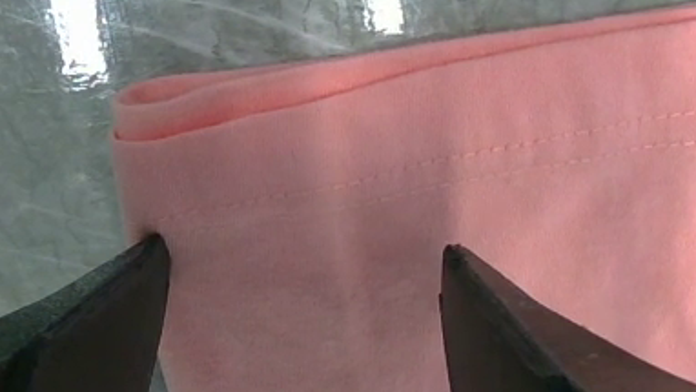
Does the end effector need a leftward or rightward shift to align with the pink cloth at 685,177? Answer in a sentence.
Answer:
Relative to the gripper, the pink cloth at 685,177 is on the right.
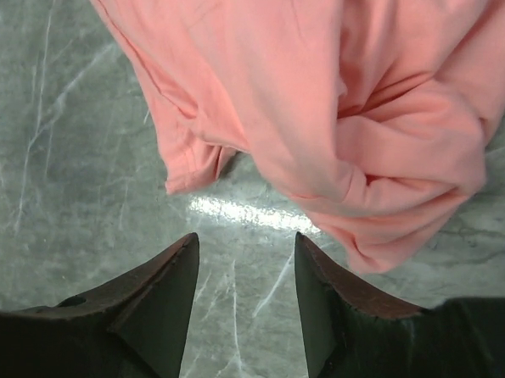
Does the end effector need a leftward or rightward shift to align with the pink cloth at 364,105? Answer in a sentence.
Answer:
Relative to the gripper, the pink cloth at 364,105 is on the right.
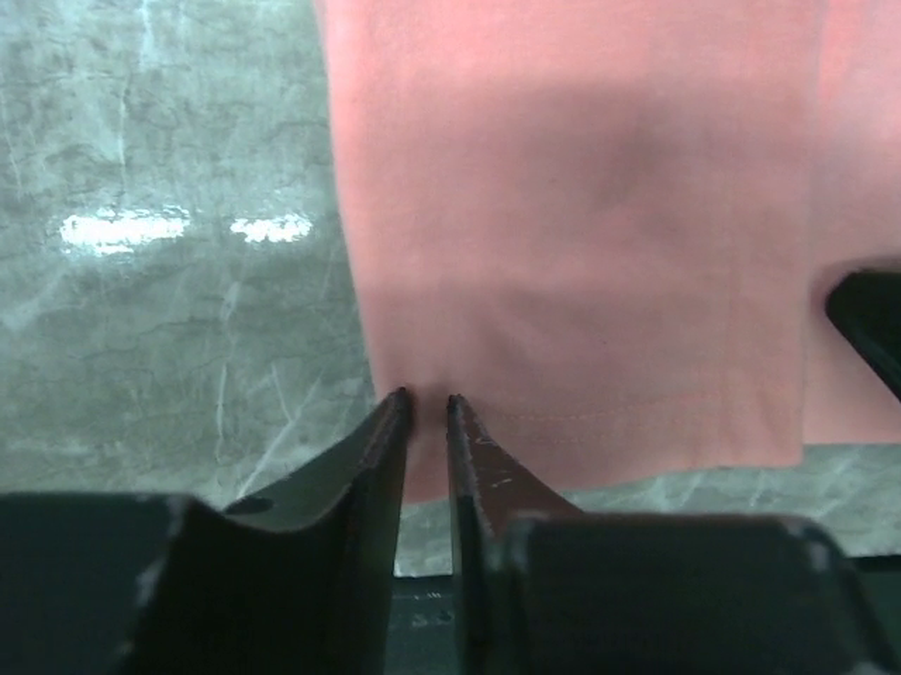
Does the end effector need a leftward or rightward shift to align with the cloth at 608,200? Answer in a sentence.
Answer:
Relative to the gripper, the cloth at 608,200 is on the right.
